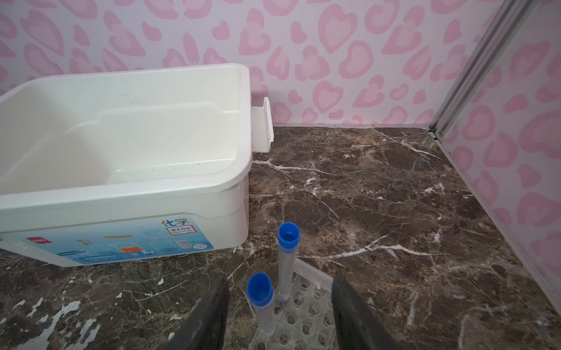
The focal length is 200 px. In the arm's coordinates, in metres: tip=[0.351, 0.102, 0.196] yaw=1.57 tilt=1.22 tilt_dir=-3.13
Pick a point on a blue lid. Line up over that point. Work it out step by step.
Blue lid: pixel (260, 286)
Spot straight below the gripper: (278, 303)
Offset right in the picture ≈ -0.012 m
Offset up in the picture ≈ 0.008 m
Picture right, in the arm's axes = (cos(yaw), sin(yaw)) = (cos(1.57), sin(1.57)) = (0.001, 1.000)
Picture up, in the arm's axes = (-sin(yaw), cos(yaw)) = (-1.000, 0.001)
Move = offset right * picture right + offset up * picture up = -0.012 * (0.001, 1.000) + 0.008 * (-1.000, 0.001) = (-0.008, -0.012) m
Goal = tip + move = (0.351, 0.102) + (-0.008, -0.012) = (0.343, 0.090) m
Length of the move = sqrt((-0.008)^2 + (-0.012)^2) = 0.014 m
Already lined up (within 0.02 m)? 0.014 < 0.02, so yes
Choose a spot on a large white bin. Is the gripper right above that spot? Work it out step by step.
Large white bin: pixel (125, 151)
Spot straight below the gripper: (278, 303)
Offset right in the picture ≈ -0.293 m
Offset up in the picture ≈ 0.262 m
Picture right, in the arm's axes = (cos(yaw), sin(yaw)) = (cos(1.57), sin(1.57)) = (0.001, 1.000)
Picture up, in the arm's axes = (-sin(yaw), cos(yaw)) = (-1.000, 0.001)
Move = offset right * picture right + offset up * picture up = -0.293 * (0.001, 1.000) + 0.262 * (-1.000, 0.001) = (-0.262, -0.293) m
Goal = tip + move = (0.351, 0.102) + (-0.262, -0.293) = (0.089, -0.191) m
Length of the move = sqrt((-0.262)^2 + (-0.293)^2) = 0.393 m
Lined up (within 0.02 m)? 0.393 >= 0.02, so no
